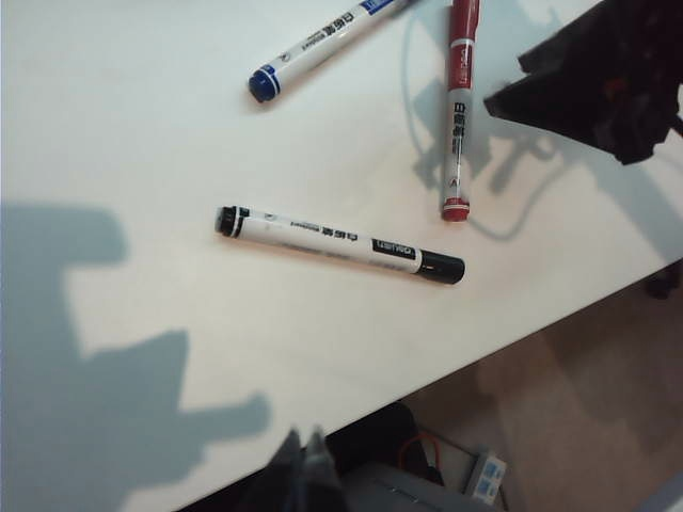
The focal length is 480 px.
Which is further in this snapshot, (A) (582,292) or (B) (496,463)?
(B) (496,463)

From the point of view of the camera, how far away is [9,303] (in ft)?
0.670

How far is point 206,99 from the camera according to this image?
245mm

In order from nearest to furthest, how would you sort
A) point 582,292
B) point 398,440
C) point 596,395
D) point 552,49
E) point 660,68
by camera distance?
point 660,68 → point 552,49 → point 582,292 → point 398,440 → point 596,395

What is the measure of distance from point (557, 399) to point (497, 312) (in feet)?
4.081

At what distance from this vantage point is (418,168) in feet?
0.974

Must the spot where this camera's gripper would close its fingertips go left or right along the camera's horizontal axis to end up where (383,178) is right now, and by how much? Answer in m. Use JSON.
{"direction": "right", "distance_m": 0.029}

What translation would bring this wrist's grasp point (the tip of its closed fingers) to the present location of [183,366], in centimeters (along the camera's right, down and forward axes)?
(-7.1, 1.4, 13.7)

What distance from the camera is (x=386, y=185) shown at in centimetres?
28.7

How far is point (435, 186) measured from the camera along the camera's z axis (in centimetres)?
30.2

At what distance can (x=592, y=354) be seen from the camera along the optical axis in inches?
57.75

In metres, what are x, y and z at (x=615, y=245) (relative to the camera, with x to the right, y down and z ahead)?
(0.200, -0.009, 0.367)

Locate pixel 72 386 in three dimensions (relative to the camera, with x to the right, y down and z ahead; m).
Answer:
(-0.121, 0.056, 0.212)

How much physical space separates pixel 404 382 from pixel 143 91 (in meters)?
0.207

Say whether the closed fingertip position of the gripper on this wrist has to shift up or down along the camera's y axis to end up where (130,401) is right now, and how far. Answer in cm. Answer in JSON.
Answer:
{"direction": "down", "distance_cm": 2.8}

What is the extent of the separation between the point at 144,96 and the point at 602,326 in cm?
155.8

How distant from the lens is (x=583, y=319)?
1.460 metres

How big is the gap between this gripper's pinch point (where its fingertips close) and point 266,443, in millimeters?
164

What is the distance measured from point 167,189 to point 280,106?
75mm

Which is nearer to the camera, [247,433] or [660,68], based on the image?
[660,68]

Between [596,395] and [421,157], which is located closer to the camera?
[421,157]

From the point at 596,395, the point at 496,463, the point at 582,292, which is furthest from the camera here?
the point at 596,395

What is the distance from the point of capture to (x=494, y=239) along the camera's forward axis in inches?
12.52

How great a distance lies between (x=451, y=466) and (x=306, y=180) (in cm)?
114.4

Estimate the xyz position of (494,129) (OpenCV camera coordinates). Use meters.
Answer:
(0.096, -0.085, 0.325)

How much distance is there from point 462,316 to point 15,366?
233 mm

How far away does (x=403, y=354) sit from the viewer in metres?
0.283
